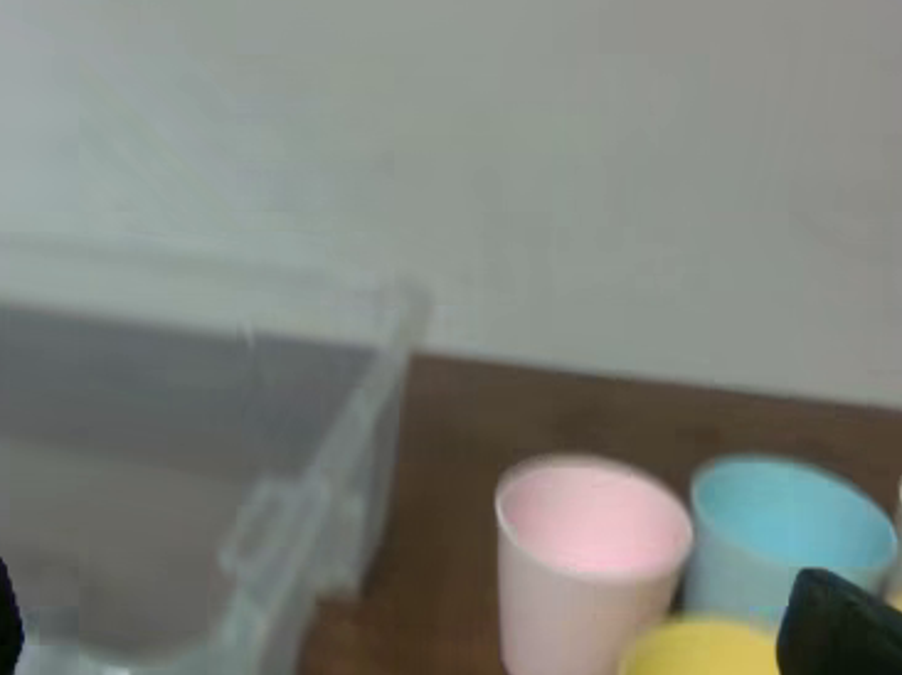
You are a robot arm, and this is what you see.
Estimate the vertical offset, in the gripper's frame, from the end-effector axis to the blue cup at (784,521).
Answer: down by 151 millimetres
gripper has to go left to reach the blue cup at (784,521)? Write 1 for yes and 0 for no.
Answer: 0
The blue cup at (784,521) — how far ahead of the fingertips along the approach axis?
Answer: about 218 millimetres
